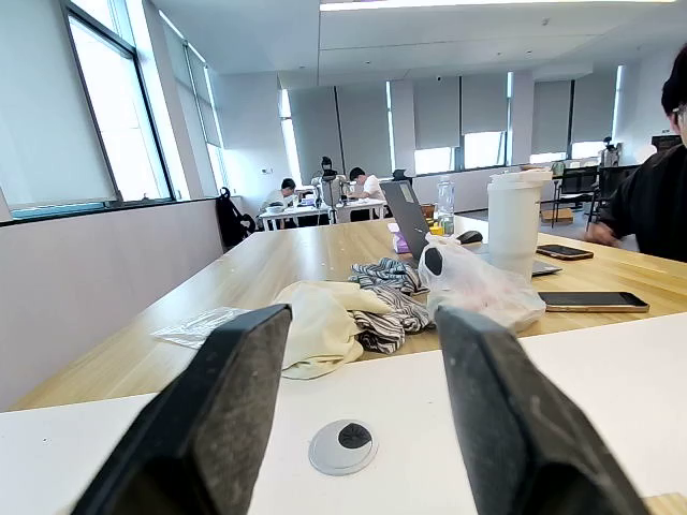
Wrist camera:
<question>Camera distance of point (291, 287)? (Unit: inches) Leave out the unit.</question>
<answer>18.3</answer>
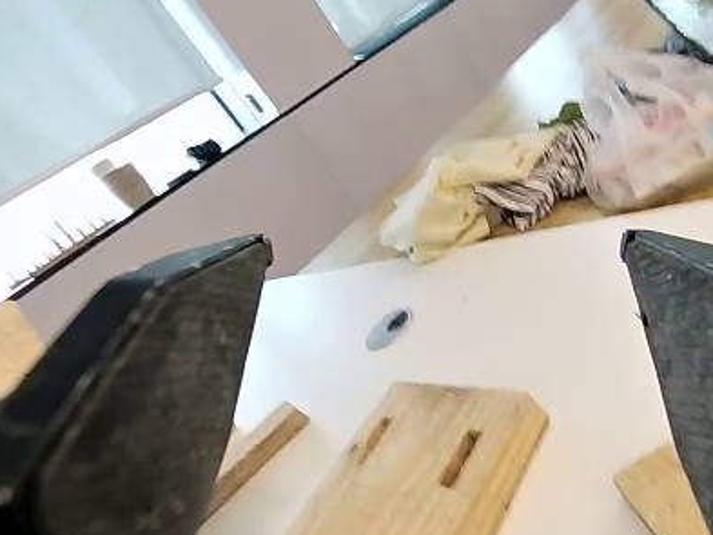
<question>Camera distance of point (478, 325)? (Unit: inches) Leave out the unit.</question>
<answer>18.9</answer>
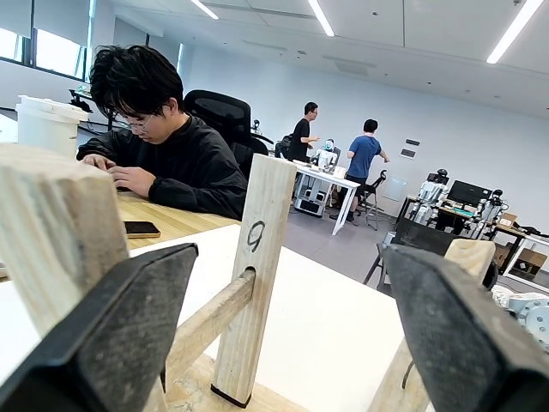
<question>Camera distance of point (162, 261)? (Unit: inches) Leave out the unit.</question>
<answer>2.8</answer>
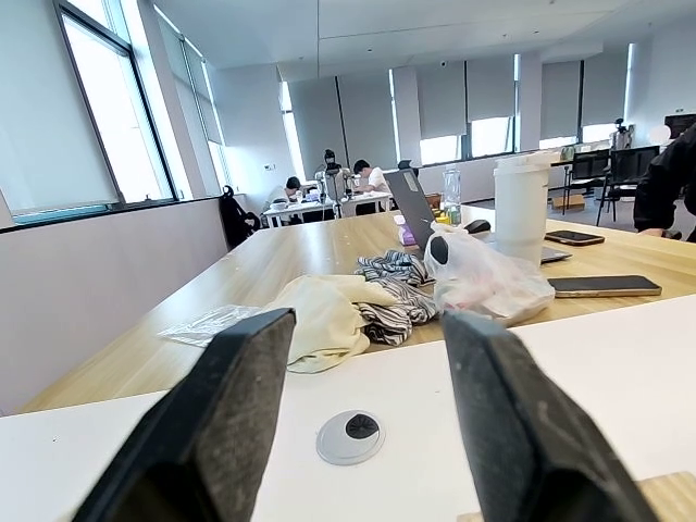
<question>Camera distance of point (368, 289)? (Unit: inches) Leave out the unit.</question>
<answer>17.5</answer>
